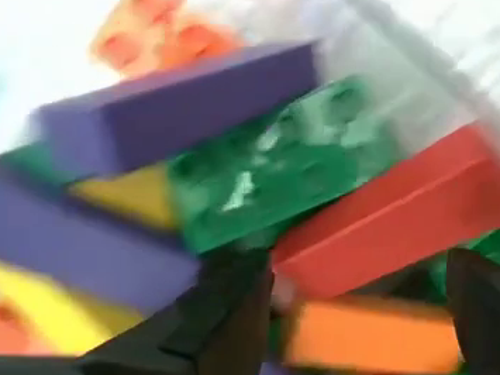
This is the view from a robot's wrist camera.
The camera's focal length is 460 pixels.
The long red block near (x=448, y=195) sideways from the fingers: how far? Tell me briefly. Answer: Should be 28 mm right.
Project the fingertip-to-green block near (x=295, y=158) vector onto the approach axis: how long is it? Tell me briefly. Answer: 35 mm from the fingertips.
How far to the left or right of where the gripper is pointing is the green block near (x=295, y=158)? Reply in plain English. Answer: 13 mm left to line up with the green block near (x=295, y=158).
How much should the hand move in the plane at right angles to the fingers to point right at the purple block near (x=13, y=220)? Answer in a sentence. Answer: Adjust 93 mm left and 4 mm up.
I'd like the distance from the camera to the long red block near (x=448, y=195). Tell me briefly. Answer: Close to 121 mm.
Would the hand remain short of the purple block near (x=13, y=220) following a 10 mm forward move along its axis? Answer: yes
